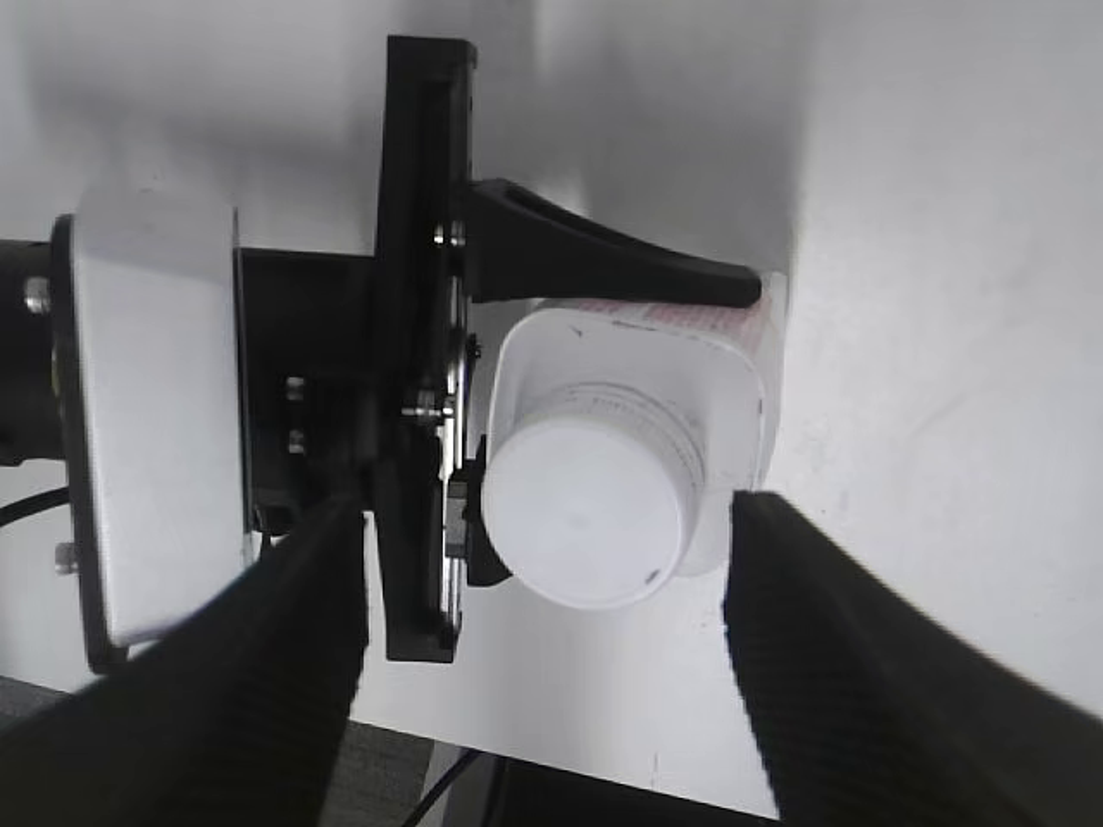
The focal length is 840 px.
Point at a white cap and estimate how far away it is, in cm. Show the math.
Position in the image: (588, 490)
Endpoints: (520, 425), (670, 575)
Span in the image = sqrt((670 - 520)^2 + (575 - 425)^2) = 212 px
True span: about 3.8 cm
Depth = focal length * true span / span in the image = 840 * 3.8 / 212 = 15.1 cm
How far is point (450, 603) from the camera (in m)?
0.24
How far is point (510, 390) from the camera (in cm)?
18.0
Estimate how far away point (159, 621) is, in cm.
14.0
